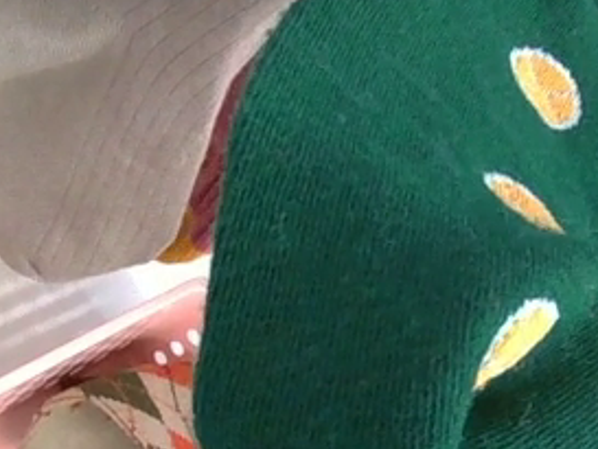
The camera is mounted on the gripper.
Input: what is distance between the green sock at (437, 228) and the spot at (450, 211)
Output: It comes to 5 mm.
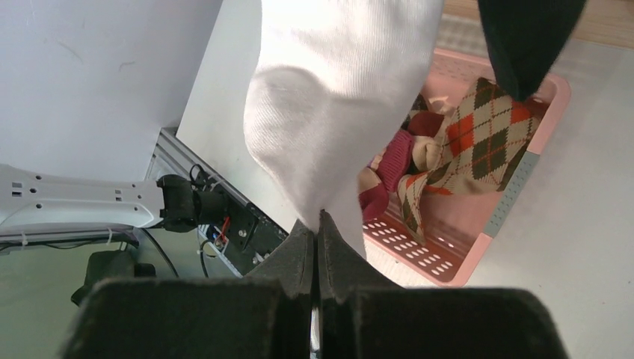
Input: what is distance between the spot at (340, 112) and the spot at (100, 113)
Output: It comes to 740 mm.
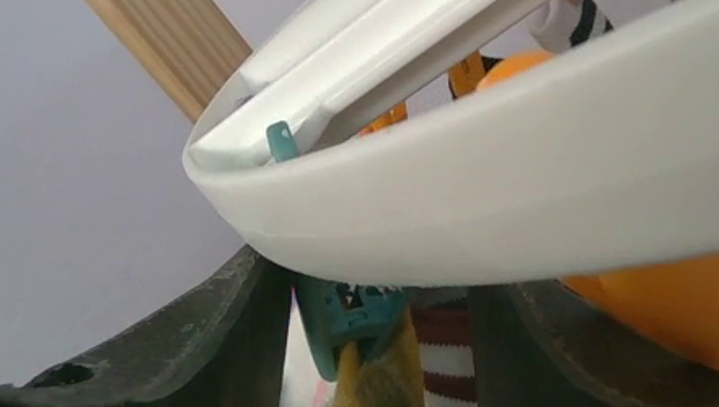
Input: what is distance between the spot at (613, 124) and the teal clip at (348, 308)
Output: It comes to 80 mm.
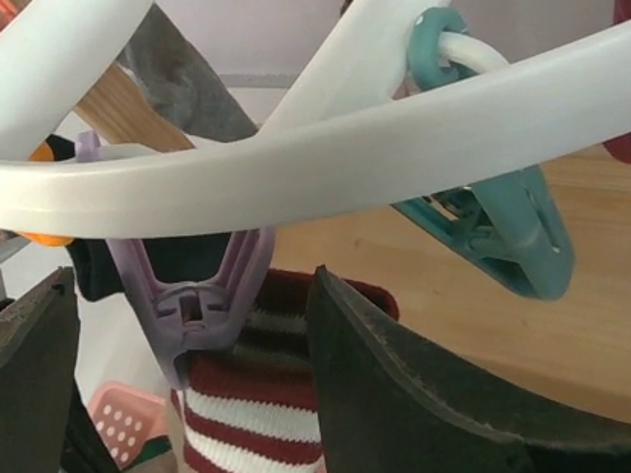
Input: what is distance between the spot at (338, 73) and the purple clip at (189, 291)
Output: It comes to 74 mm.
